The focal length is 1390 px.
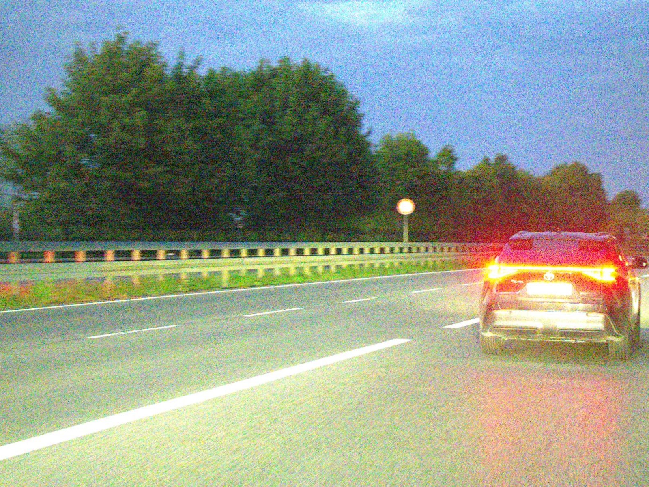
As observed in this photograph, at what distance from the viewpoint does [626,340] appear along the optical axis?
16.3m

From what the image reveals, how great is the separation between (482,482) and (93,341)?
9386mm

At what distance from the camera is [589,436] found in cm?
1053

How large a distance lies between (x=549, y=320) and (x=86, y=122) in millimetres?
54477

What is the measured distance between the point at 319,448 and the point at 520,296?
23.0 ft

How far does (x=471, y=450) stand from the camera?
9.63 metres

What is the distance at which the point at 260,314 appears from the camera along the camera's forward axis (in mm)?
23128

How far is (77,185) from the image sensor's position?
2632 inches

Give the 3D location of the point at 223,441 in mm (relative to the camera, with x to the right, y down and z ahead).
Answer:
(-707, 1379, 9762)

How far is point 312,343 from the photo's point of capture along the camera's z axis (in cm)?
1783

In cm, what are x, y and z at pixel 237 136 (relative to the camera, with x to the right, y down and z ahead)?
(-485, -592, 7787)

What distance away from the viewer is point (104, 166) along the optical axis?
223 feet

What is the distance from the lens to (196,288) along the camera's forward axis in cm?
3067

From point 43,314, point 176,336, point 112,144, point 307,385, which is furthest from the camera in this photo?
point 112,144

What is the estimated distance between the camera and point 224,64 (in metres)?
79.4

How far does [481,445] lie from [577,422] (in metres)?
1.73

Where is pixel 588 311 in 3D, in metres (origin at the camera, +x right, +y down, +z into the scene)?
(3.06, 0.78, 16.09)

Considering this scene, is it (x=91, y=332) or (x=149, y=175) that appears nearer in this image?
(x=91, y=332)

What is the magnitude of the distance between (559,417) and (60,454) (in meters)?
4.45

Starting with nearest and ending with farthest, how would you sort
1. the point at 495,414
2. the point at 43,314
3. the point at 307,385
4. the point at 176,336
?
1. the point at 495,414
2. the point at 307,385
3. the point at 176,336
4. the point at 43,314

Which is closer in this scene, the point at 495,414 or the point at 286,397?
the point at 495,414

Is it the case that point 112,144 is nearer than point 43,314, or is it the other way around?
point 43,314

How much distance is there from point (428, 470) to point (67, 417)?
3.27m
